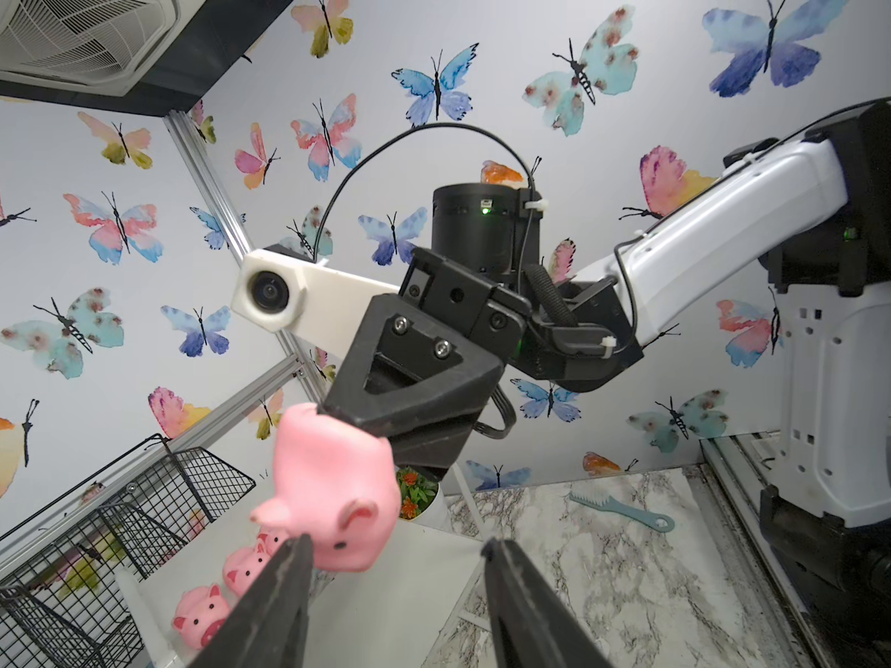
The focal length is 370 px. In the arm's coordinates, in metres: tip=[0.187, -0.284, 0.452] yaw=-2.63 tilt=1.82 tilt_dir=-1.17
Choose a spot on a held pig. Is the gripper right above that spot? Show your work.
Held pig: at (334, 499)
Spot straight below the gripper: (394, 552)
Offset right in the image ≈ -0.008 m
Offset up in the image ≈ -0.001 m
Image right, in the arm's axes = (cos(yaw), sin(yaw)) = (cos(-2.63), sin(-2.63)) = (-0.872, -0.490)
Image up, in the arm's axes = (-sin(yaw), cos(yaw)) = (0.490, -0.872)
Move = offset right × image right + offset up × image up = -0.008 × (-0.872, -0.490) + (-0.001) × (0.490, -0.872) = (0.006, 0.005) m
New position = tip + move = (0.187, -0.284) + (0.006, 0.005) = (0.193, -0.279) m
Length of the move = √(0.006² + 0.005²) = 0.008 m
Lined up (within 0.02 m)? 0.008 < 0.02, so yes
